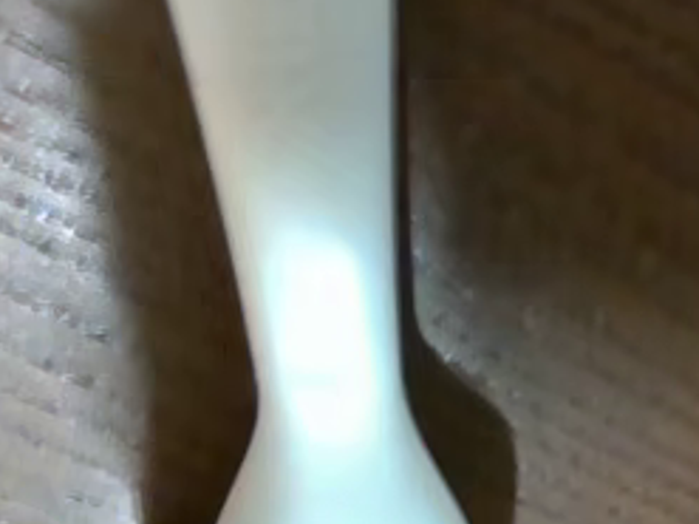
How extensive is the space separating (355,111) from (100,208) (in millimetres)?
25

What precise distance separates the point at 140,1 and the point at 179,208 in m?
0.02

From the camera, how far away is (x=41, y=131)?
0.244ft

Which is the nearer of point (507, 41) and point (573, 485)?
point (507, 41)

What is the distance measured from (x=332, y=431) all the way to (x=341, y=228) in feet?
0.06

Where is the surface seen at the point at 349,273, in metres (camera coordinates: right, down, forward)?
(0.000, 0.001, 0.069)

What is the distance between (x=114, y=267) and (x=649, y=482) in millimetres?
54

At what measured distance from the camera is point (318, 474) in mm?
78

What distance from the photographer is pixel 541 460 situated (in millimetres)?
87

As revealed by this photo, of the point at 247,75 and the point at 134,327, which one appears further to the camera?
the point at 134,327

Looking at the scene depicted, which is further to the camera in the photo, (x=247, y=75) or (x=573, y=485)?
(x=573, y=485)

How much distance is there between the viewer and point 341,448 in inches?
3.02

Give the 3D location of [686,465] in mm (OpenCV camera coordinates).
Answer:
(32, 20, 85)

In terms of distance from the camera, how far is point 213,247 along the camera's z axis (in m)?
0.08

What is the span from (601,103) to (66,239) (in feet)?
0.15

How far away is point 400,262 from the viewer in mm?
77

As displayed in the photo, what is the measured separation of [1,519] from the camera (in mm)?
96

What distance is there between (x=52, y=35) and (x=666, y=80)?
46 mm

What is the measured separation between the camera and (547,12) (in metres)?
0.07

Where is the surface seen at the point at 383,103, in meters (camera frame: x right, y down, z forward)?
(0.002, -0.011, 0.064)

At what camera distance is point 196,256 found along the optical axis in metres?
0.08
